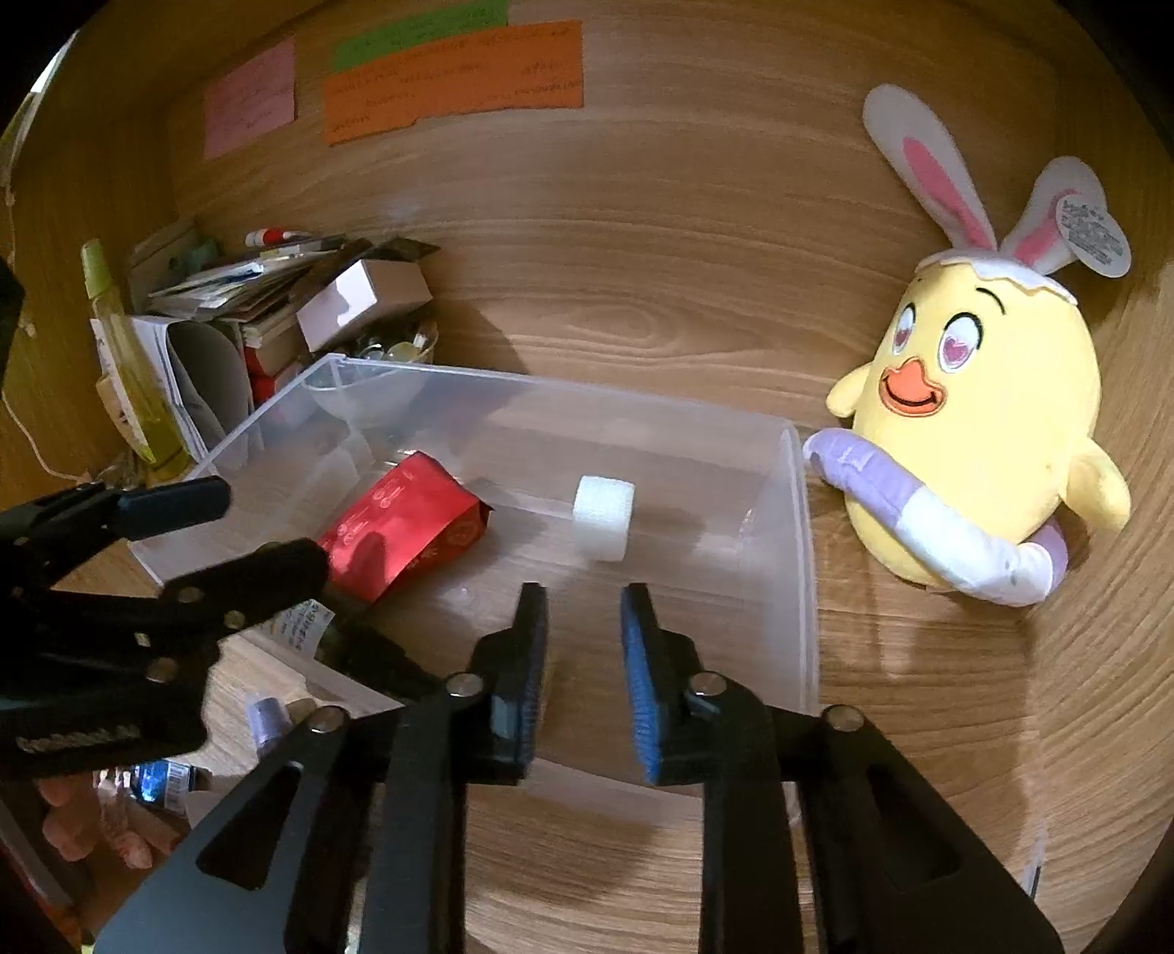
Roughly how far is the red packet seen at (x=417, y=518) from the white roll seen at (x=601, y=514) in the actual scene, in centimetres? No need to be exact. 9 cm
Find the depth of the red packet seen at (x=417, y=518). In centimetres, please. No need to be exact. 21 cm
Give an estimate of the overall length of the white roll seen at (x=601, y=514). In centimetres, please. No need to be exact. 4 cm
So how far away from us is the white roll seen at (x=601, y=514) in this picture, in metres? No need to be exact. 0.20 m
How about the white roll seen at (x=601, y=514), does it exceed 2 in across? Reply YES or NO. NO
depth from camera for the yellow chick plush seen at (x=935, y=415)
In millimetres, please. 149 mm
